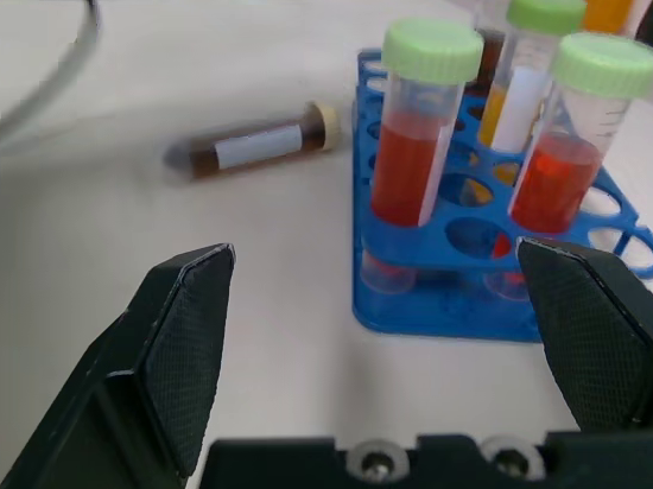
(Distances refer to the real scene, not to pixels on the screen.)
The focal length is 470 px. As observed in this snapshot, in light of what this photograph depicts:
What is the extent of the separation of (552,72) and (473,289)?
0.094 m

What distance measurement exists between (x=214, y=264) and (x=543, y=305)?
0.066 meters

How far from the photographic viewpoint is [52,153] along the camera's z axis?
0.967ft

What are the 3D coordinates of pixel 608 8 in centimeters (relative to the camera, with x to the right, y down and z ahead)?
(35.6, -29.8, 57.8)

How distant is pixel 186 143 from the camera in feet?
0.881

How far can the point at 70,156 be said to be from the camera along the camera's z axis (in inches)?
11.57

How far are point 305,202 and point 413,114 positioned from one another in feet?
0.399

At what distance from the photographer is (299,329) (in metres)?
0.201

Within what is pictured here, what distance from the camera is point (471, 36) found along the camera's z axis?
14.9 cm

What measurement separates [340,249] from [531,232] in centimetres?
9.3

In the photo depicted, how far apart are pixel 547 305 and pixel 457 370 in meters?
0.107

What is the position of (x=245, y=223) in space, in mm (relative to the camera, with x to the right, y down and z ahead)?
(-43, -11, 253)

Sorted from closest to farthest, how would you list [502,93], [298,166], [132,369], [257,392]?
[132,369] < [257,392] < [502,93] < [298,166]

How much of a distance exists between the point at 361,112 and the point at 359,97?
0.87 inches

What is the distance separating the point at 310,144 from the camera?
0.976 ft

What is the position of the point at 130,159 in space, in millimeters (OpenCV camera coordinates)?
(-123, -53, 295)

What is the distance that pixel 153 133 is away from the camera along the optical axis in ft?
1.051

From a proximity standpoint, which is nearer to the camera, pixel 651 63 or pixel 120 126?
pixel 651 63

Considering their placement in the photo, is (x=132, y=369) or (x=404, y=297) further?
(x=404, y=297)

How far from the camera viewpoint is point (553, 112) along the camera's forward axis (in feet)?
0.543

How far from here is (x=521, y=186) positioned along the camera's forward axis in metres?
0.187

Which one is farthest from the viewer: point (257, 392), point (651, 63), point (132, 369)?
point (257, 392)

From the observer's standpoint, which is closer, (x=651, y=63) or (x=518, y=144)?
(x=651, y=63)
